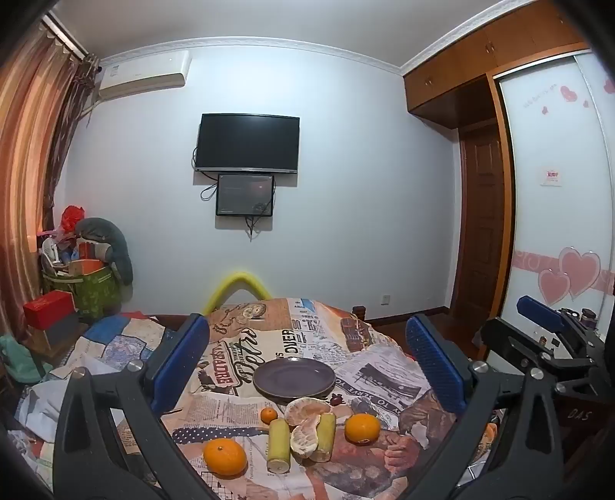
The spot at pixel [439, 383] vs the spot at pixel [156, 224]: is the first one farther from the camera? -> no
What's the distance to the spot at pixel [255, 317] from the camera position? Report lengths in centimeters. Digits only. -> 82
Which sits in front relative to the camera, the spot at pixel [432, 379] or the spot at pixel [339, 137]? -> spot at pixel [432, 379]
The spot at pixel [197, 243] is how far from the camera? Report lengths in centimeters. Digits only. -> 158
